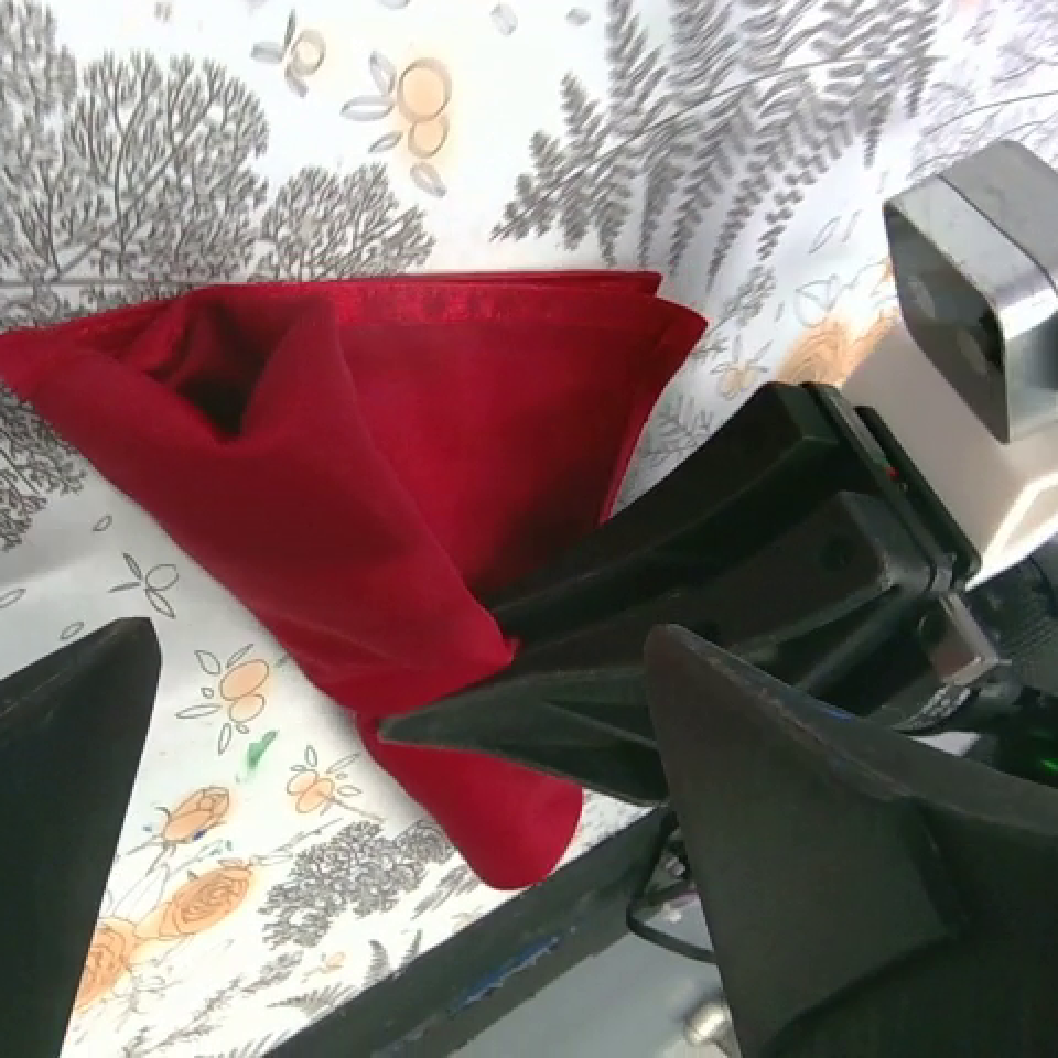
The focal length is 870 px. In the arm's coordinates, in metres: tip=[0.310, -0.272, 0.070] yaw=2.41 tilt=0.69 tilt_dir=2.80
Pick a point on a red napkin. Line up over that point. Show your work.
Red napkin: pixel (366, 450)
Going straight down, the gripper lands at: (321, 572)
Offset right in the picture: about 0.009 m
Offset up in the picture: about 0.024 m
Picture right, in the arm's axes = (cos(yaw), sin(yaw)) = (cos(2.41), sin(2.41)) = (-0.744, 0.668)
Picture up, in the arm's axes = (-sin(yaw), cos(yaw)) = (-0.668, -0.744)
Move = offset right * picture right + offset up * picture up = 0.009 * (-0.744, 0.668) + 0.024 * (-0.668, -0.744) = (-0.023, -0.012) m
Goal = tip + move = (0.310, -0.272) + (-0.023, -0.012) = (0.287, -0.284) m
Length of the move = sqrt((-0.023)^2 + (-0.012)^2) = 0.026 m
Lined up already (within 0.02 m)? 0.026 >= 0.02, so no
